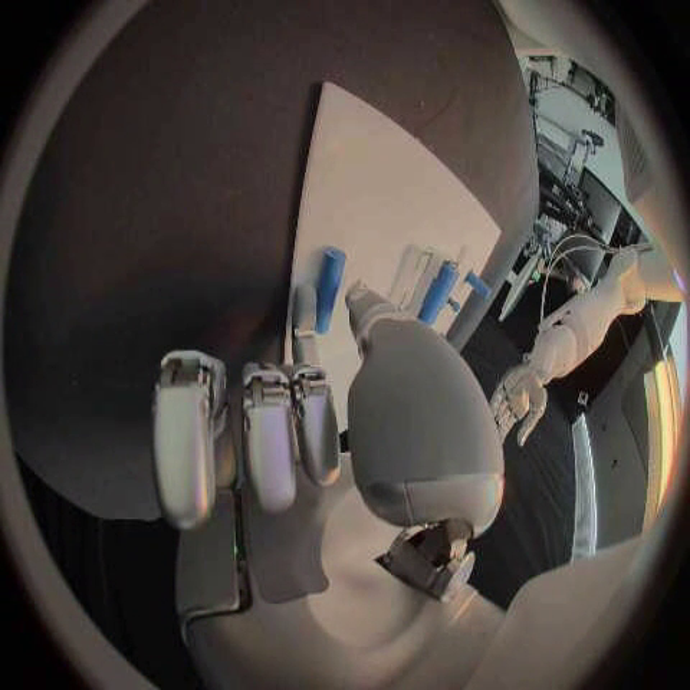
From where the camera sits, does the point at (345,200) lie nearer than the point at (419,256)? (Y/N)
Y.
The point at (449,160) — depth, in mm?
126 mm.
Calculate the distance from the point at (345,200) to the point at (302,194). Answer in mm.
29 mm.
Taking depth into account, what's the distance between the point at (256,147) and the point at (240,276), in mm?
57 mm.
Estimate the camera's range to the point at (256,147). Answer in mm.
66 mm.
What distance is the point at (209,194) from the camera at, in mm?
66 mm.
